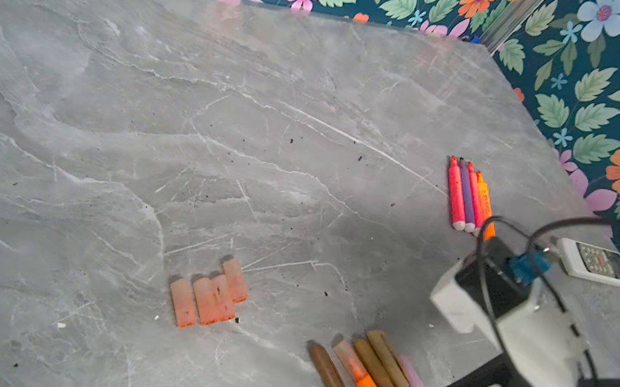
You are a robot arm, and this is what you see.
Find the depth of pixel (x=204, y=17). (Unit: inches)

Its depth is about 21 in.

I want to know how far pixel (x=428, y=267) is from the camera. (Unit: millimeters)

Approximately 490 mm.

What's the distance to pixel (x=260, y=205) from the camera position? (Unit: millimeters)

It's 432 mm away.

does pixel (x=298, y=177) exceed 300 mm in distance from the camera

yes

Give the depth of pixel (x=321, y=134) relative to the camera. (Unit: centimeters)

Looks like 53 cm.

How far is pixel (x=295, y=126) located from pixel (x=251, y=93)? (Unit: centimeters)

That's roughly 7 cm.

